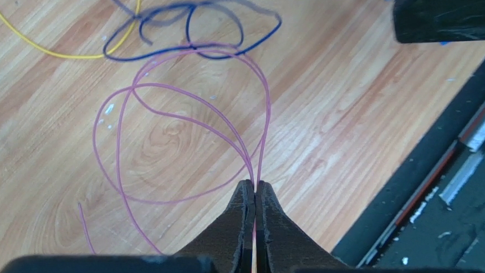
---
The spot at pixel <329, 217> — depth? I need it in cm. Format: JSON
{"estimate_cm": 30.2}
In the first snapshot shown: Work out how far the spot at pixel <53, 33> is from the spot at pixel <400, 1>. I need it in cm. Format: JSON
{"estimate_cm": 25.7}
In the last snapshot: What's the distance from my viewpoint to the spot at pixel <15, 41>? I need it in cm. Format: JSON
{"estimate_cm": 26.9}
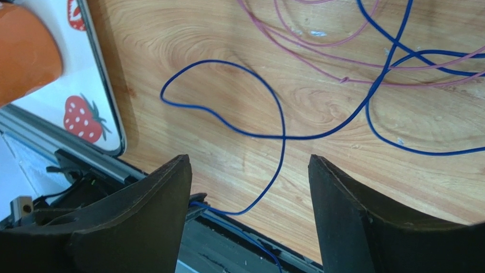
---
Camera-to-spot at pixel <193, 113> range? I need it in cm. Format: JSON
{"estimate_cm": 26.5}
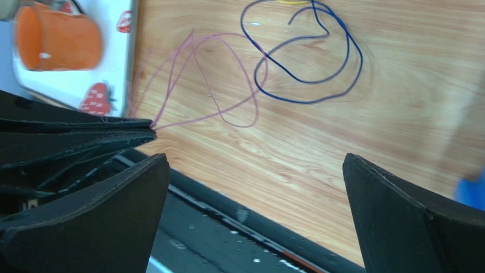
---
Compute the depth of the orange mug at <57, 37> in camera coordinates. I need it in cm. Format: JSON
{"estimate_cm": 41.3}
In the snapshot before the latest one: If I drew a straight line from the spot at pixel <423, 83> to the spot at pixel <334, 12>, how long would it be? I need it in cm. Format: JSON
{"estimate_cm": 5.8}
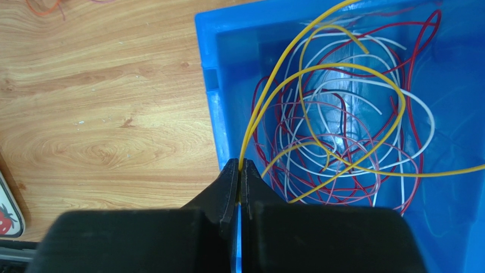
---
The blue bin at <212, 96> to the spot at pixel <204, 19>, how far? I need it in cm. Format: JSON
{"estimate_cm": 4.3}
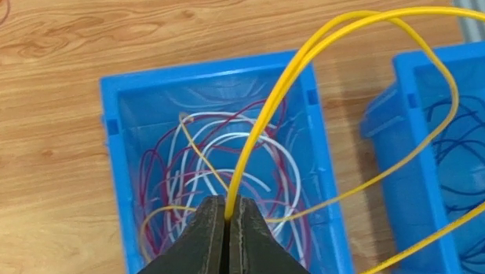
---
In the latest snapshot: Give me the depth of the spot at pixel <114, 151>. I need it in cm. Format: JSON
{"estimate_cm": 34.1}
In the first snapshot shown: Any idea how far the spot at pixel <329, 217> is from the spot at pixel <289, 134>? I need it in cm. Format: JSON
{"estimate_cm": 7.9}
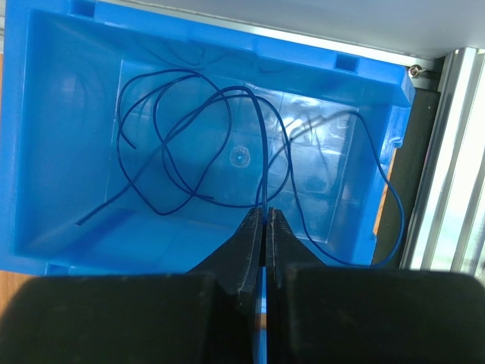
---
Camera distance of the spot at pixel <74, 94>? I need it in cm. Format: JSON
{"estimate_cm": 21.5}
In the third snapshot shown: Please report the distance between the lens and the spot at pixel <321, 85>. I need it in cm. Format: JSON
{"estimate_cm": 29.6}
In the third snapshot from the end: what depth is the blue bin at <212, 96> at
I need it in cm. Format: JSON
{"estimate_cm": 14.6}
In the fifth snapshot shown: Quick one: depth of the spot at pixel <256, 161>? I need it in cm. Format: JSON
{"estimate_cm": 45.7}
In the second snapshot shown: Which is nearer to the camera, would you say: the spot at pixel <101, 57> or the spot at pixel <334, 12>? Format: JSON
{"estimate": "spot at pixel <334, 12>"}
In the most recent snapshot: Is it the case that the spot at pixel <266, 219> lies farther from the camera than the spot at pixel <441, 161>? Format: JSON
{"estimate": false}
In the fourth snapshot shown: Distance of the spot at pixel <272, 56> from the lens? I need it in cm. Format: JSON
{"estimate_cm": 22.7}
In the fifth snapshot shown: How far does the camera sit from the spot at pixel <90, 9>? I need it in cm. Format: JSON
{"estimate_cm": 47.6}
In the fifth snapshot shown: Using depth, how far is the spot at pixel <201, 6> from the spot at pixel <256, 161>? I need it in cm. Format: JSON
{"estimate_cm": 15.9}
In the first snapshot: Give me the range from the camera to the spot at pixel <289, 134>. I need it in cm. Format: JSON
{"estimate_cm": 29.9}
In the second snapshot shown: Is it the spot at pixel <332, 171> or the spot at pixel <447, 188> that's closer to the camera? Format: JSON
{"estimate": "spot at pixel <332, 171>"}
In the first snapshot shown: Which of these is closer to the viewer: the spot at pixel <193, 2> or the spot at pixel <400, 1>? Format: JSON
{"estimate": "spot at pixel <400, 1>"}
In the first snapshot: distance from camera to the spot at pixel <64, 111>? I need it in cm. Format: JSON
{"estimate_cm": 27.3}
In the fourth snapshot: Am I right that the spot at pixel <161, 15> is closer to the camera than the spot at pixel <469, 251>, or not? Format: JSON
{"estimate": false}
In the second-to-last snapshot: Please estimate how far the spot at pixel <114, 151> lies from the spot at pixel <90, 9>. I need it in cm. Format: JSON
{"estimate_cm": 19.6}
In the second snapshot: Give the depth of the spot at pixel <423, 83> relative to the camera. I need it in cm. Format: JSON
{"estimate_cm": 15.4}
